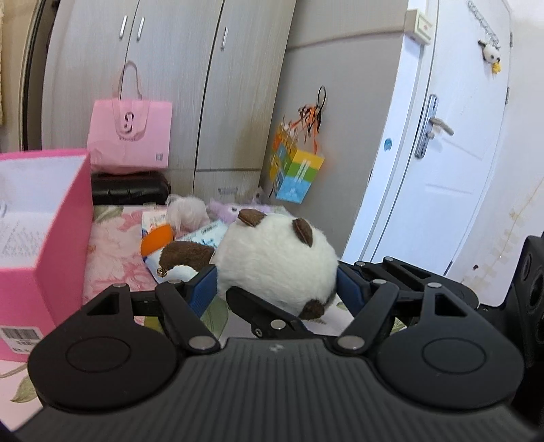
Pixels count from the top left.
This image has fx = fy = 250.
For this image, determine the depth of point (463,315). Report lengths in centimeters. Digits only.
6.4
What's the depth of point (90,252) in this frame? Report lengths in centimeters. Digits only.
26.8
Of the two, point (361,128) and point (304,44), which is closest to the camera?
point (361,128)
Depth estimate for point (360,299), please. Report lengths in centimeters. Digits only.
10.8
Not the pixel distance, the real one: how far is point (304,44) from point (463,315)? Report lengths in centimeters. Digits only.
118.2
